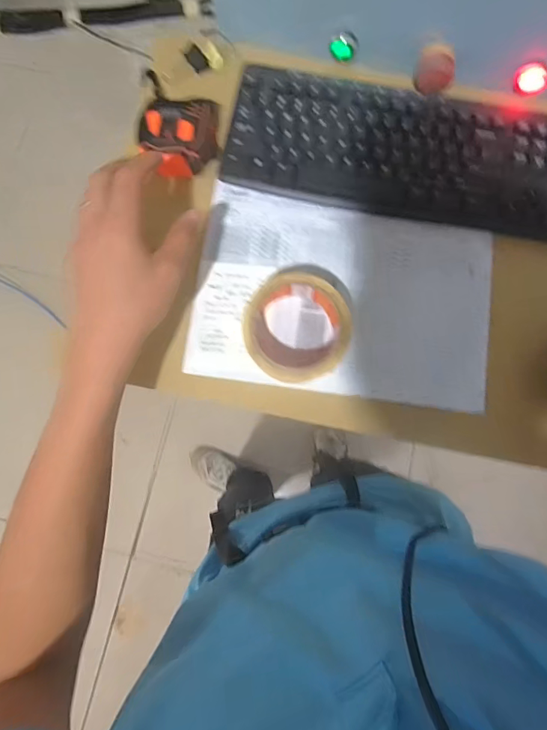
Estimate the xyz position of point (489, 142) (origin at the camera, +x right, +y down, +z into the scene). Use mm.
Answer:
(224, -232, 419)

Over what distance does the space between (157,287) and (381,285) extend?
0.229 m

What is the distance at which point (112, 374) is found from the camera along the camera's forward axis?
0.334m

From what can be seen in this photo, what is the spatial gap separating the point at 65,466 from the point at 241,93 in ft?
1.290

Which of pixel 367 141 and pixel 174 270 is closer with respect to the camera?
pixel 174 270

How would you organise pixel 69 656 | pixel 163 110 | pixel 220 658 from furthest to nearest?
1. pixel 163 110
2. pixel 69 656
3. pixel 220 658

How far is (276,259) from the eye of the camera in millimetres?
442

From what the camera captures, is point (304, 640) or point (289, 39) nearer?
point (304, 640)

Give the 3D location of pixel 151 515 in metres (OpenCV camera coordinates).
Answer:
(-0.403, 0.482, 1.530)

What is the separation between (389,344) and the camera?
440 millimetres

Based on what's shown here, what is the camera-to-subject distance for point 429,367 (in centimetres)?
43.7

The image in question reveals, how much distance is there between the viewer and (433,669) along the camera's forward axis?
23.0 cm

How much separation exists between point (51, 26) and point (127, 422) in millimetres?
1615

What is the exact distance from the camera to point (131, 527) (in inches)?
59.80

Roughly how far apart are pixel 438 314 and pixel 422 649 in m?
0.291

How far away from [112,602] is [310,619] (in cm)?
143.3

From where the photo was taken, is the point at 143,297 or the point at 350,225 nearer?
the point at 143,297

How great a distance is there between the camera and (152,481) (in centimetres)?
154.6

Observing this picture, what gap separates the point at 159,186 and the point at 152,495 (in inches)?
50.72

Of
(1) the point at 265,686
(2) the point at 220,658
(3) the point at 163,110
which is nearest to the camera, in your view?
(1) the point at 265,686

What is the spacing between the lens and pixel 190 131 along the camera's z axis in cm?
41.3

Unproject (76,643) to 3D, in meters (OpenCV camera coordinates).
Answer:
(-0.152, 0.211, 0.371)

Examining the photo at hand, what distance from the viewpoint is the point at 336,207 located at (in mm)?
433
